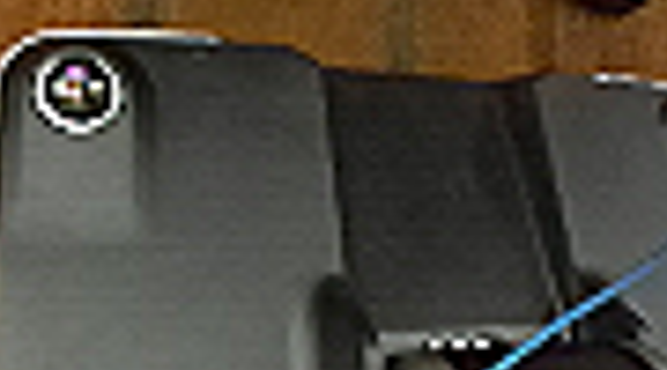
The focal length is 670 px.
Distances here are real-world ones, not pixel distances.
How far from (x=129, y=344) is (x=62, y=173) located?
0.12 metres

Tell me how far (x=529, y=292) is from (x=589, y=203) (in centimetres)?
8.8

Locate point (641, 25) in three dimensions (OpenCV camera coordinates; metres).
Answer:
(0.467, -0.241, 1.031)

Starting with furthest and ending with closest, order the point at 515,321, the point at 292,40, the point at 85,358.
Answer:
1. the point at 292,40
2. the point at 515,321
3. the point at 85,358

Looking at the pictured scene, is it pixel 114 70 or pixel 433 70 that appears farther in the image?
pixel 433 70

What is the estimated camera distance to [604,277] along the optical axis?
0.52m

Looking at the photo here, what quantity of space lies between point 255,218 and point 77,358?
0.14m

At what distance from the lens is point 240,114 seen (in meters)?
0.47

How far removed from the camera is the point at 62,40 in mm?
456

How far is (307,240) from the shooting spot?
1.475 ft

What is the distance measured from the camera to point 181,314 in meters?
0.42

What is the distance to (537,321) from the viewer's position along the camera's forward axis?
0.51 metres

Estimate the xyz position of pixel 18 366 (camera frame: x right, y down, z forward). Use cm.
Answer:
(-18.1, 10.5, 38.4)

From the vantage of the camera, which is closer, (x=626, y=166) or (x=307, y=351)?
(x=307, y=351)

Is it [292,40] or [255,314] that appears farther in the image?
[292,40]

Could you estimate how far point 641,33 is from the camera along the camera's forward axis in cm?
102.7

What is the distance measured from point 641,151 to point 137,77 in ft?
1.36

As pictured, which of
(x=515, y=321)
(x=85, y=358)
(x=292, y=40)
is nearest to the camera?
(x=85, y=358)

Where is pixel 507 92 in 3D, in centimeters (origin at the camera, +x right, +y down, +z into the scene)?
(15.3, -8.1, 59.4)

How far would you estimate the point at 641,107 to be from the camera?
0.60 m

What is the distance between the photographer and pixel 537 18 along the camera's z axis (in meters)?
0.97

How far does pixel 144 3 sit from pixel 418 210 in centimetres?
44.4

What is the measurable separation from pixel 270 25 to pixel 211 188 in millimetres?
427
